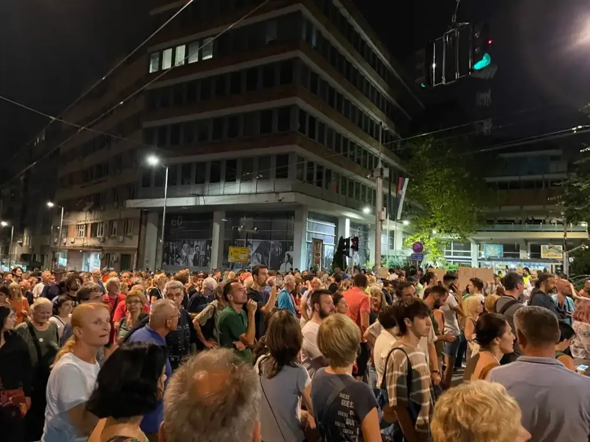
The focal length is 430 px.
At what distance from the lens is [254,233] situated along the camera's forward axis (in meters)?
30.3

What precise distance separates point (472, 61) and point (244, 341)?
6.25 meters

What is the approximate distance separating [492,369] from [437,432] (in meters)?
1.59

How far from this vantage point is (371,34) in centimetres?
3794

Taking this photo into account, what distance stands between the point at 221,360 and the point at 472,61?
25.0 ft

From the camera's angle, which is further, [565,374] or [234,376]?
[565,374]

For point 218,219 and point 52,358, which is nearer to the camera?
point 52,358

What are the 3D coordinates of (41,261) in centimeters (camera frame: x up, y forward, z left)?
(-626, 6673, 3957)

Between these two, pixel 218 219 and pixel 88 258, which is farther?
pixel 88 258

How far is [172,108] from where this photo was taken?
33.3 metres

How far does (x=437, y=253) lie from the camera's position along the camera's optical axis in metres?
34.3

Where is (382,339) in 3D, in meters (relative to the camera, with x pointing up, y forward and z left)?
(-1.25, 4.53, -0.92)

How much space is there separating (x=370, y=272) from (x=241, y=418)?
65.2ft

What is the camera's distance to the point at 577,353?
18.1 feet

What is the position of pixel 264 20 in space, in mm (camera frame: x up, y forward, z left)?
(13879, 29609, 2079)

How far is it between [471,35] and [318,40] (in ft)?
80.6

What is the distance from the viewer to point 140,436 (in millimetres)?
2031

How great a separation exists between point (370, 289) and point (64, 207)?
2224 inches

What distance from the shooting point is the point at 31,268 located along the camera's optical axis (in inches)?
1980

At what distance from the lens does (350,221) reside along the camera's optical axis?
1399 inches

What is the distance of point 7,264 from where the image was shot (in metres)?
68.8

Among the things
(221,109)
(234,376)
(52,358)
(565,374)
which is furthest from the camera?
(221,109)

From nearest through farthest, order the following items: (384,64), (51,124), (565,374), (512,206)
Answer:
(565,374) < (384,64) < (512,206) < (51,124)
